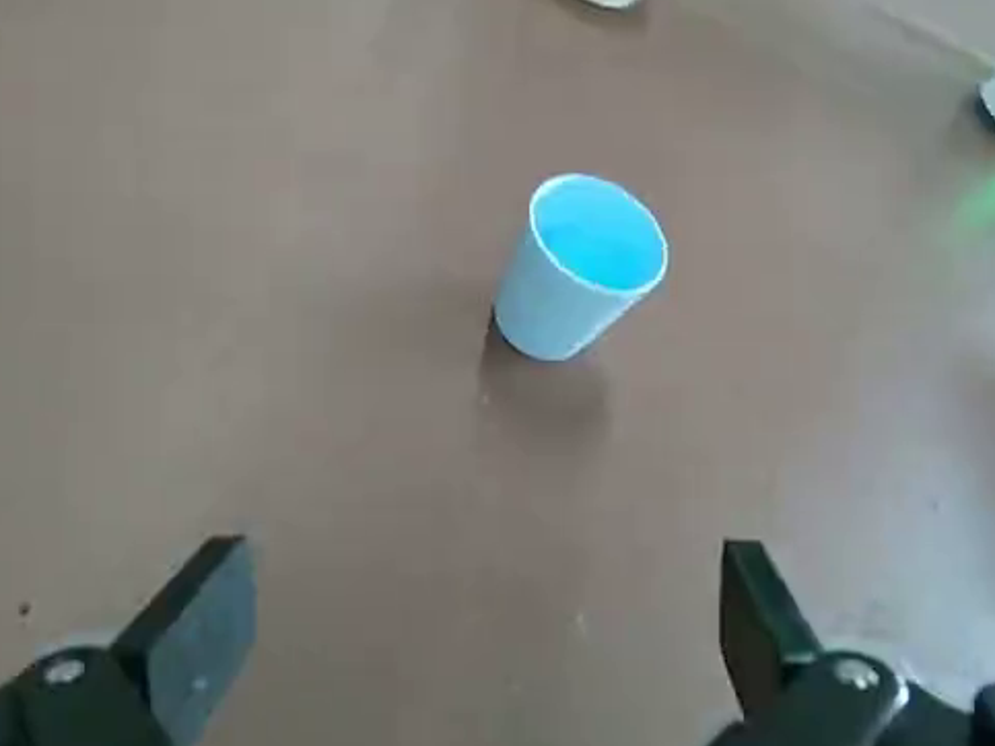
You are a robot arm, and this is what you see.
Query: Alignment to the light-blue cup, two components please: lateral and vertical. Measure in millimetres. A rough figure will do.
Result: right 36 mm, up 34 mm
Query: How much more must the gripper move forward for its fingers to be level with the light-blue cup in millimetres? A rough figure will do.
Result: 297 mm
